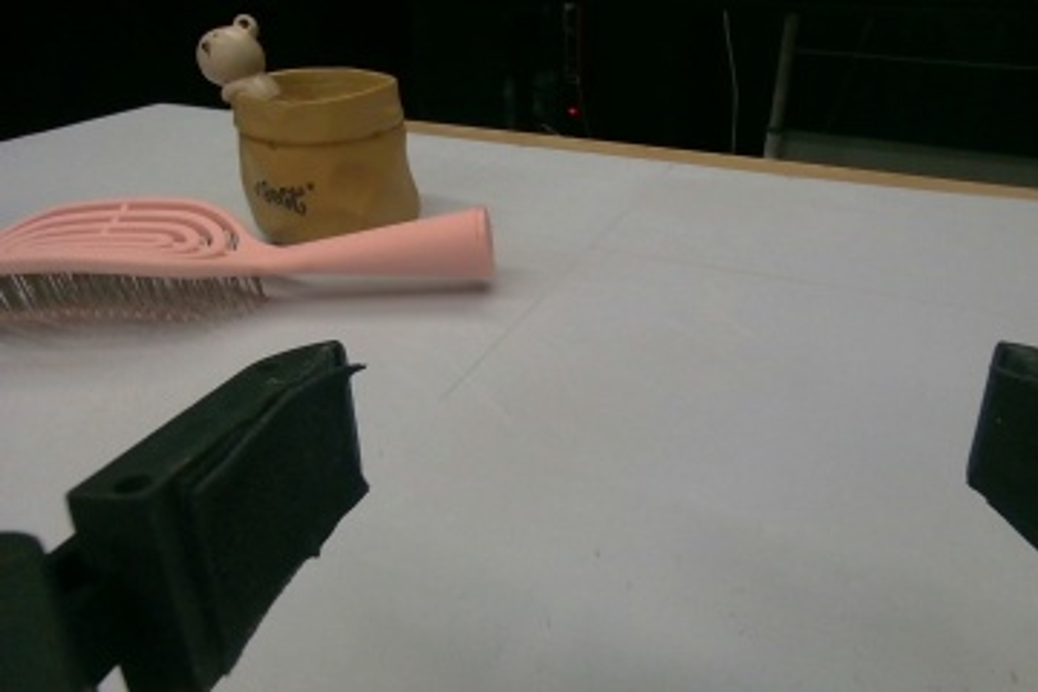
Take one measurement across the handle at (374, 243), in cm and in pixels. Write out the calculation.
Physical size ≈ 8.2 cm
Opposite edges: (301, 243), (491, 243)
Size in the image = 491 − 301 = 190 px
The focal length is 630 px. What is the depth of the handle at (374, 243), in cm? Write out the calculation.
Distance from the camera = focal length × physical size ÷ size in the image = 630 × 8.2 ÷ 190 = 27.2 cm
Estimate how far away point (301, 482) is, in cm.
7.4
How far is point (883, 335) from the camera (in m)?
0.249
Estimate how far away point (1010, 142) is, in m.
1.446
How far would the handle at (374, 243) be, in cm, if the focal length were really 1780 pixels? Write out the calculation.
Distance from the camera = focal length × physical size ÷ size in the image = 1780 × 8.2 ÷ 190 = 76.8 cm
